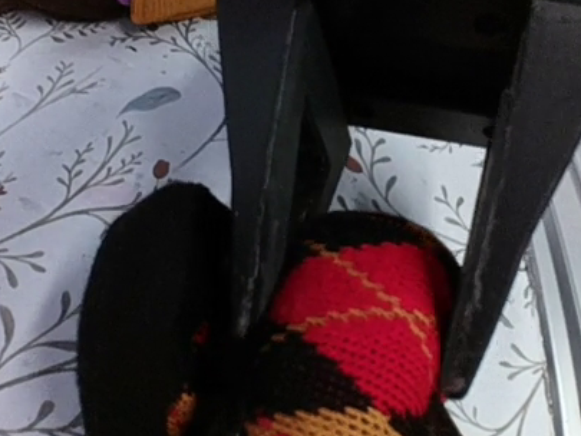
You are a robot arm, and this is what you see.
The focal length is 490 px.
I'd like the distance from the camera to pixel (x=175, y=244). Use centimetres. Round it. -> The depth is 10 centimetres.
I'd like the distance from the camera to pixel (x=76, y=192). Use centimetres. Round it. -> The depth is 14 centimetres.
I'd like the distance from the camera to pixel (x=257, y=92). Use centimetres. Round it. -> The depth is 10 centimetres.
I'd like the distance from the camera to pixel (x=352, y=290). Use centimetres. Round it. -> The depth is 9 centimetres.
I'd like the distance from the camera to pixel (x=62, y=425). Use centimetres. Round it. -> The depth is 10 centimetres.
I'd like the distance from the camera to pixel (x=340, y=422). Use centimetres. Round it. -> The depth is 7 centimetres.
